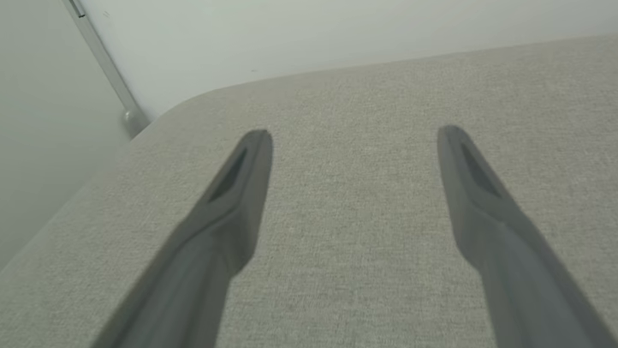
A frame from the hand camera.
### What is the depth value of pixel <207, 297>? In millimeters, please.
80 millimeters from the camera.

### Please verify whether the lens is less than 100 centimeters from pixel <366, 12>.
Yes

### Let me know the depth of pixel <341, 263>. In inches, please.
Around 10 inches.

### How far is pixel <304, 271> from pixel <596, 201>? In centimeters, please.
I'd say 18 centimeters.

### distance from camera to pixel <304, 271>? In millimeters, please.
Roughly 264 millimeters from the viewpoint.

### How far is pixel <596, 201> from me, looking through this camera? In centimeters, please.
Somewhere near 23 centimeters.

